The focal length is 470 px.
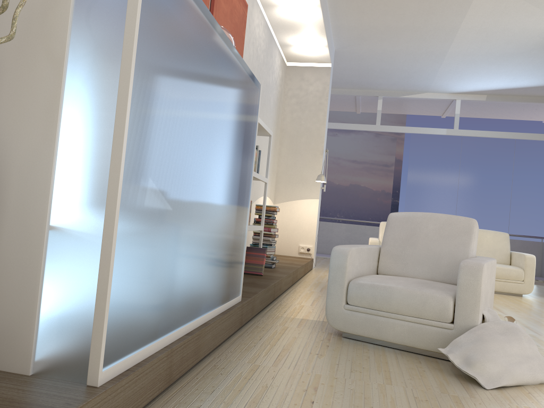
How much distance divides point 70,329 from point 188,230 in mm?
685

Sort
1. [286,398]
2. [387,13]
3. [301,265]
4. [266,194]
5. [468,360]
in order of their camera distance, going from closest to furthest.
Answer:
[286,398] < [468,360] < [266,194] < [301,265] < [387,13]

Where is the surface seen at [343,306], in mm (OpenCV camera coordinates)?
(454, 649, 2972)

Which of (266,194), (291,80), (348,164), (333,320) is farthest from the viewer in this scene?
(348,164)

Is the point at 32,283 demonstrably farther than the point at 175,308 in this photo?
No

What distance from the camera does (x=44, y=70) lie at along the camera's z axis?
57.3 inches

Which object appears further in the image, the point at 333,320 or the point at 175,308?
the point at 333,320

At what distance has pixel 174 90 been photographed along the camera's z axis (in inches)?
67.8

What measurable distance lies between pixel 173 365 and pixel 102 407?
0.53 m

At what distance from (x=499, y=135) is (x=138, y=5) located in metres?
9.34

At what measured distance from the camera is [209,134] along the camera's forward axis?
84.0 inches

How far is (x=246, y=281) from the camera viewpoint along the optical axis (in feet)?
13.0

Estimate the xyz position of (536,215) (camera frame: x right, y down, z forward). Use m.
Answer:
(5.14, 0.22, 9.14)

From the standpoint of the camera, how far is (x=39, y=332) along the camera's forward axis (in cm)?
142

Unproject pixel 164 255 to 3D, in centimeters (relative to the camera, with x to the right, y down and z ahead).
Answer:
(-40, 19, 176)

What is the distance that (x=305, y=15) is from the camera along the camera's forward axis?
5.79 meters

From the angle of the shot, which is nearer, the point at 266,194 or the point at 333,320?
the point at 333,320

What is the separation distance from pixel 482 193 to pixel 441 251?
6.83 m

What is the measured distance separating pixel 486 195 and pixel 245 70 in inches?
316

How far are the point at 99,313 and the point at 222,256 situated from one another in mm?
1167

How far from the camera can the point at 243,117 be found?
2.69 m

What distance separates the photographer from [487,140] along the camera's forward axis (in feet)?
30.8

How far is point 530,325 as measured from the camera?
406 centimetres
